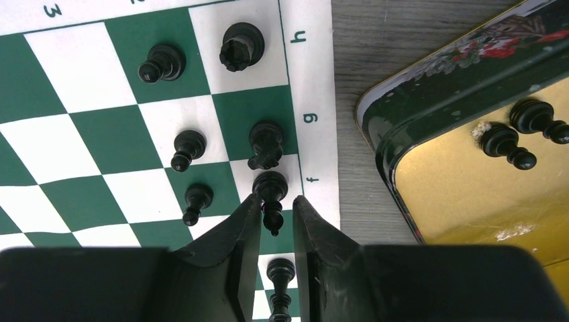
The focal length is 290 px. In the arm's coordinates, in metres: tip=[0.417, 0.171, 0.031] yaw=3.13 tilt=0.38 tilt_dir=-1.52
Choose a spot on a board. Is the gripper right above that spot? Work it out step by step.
Board: pixel (93, 188)
Going straight down, the gripper lands at: (275, 199)
Offset right in the image ≈ -0.106 m
Offset up in the image ≈ -0.005 m (measured parallel to the ground, though from here the point appears above the landing spot)
Image right, in the arm's axes = (cos(yaw), sin(yaw)) = (cos(3.13), sin(3.13)) = (-1.000, 0.012)
Image up, in the arm's axes = (-sin(yaw), cos(yaw)) = (-0.012, -1.000)
Move = offset right * image right + offset up * image up = -0.106 * (-1.000, 0.012) + (-0.005) * (-0.012, -1.000) = (0.106, 0.004) m
New position = tip + move = (0.417, 0.171) + (0.106, 0.004) = (0.523, 0.175) m
Length of the move = sqrt(0.106^2 + 0.004^2) = 0.106 m
Lined up (within 0.02 m)? 0.106 >= 0.02, so no
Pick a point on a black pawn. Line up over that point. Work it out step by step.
Black pawn: pixel (498, 140)
Going straight down, the gripper lands at: (275, 199)
Offset right in the image ≈ 0.106 m
Offset up in the image ≈ 0.033 m
Image right, in the arm's axes = (cos(yaw), sin(yaw)) = (cos(3.13), sin(3.13)) = (-1.000, 0.012)
Image up, in the arm's axes = (-sin(yaw), cos(yaw)) = (-0.012, -1.000)
Move = offset right * image right + offset up * image up = 0.106 * (-1.000, 0.012) + 0.033 * (-0.012, -1.000) = (-0.106, -0.032) m
New position = tip + move = (0.417, 0.171) + (-0.106, -0.032) = (0.311, 0.139) m
Length of the move = sqrt((-0.106)^2 + (-0.032)^2) = 0.111 m
Lined up to begin with (within 0.02 m)? 0.111 >= 0.02, so no
